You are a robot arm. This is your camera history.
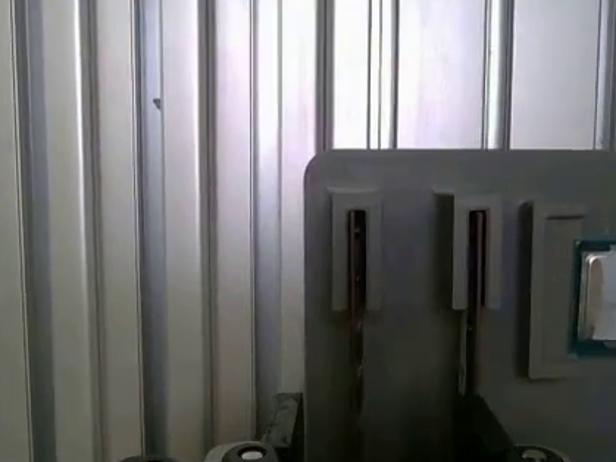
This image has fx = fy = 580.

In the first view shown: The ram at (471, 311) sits one hundred eighty-three millimetres from the camera.
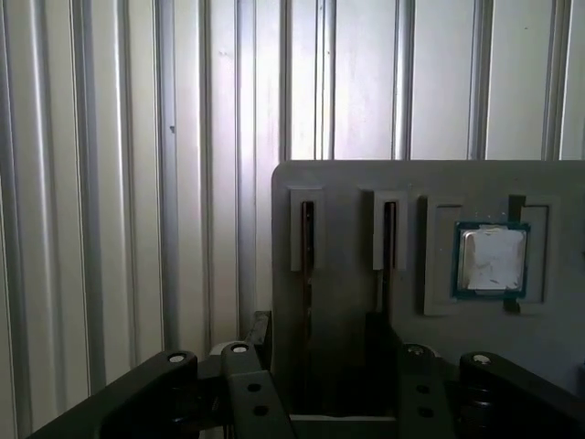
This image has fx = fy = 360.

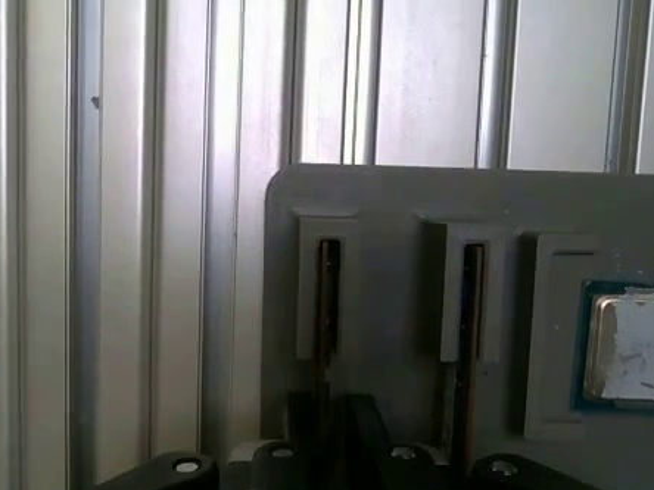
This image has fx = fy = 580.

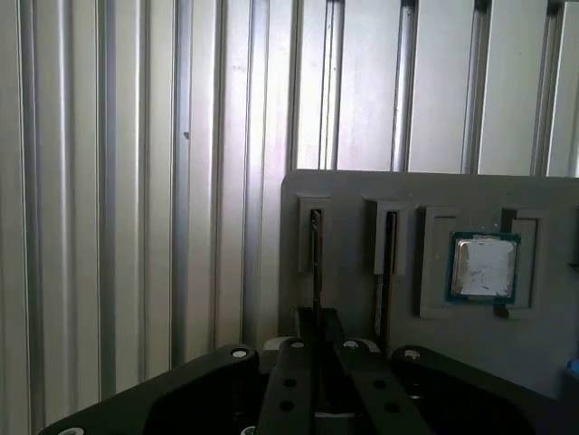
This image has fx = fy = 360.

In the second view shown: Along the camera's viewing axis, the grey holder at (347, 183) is one hundred seventy-five millimetres out.
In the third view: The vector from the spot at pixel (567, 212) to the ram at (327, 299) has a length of seventy-three millimetres.
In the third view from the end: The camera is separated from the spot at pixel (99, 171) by one hundred eighty-one millimetres.
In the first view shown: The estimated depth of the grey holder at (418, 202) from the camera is one hundred ninety millimetres.
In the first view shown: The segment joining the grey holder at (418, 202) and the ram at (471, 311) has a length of thirty-nine millimetres.
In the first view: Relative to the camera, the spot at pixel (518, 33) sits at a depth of one hundred ninety-five millimetres.
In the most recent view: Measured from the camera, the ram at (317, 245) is one hundred seventy-four millimetres away.
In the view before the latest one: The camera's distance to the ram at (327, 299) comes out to one hundred fifty-one millimetres.
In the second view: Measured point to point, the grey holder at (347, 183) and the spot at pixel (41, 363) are one hundred eighty-six millimetres apart.
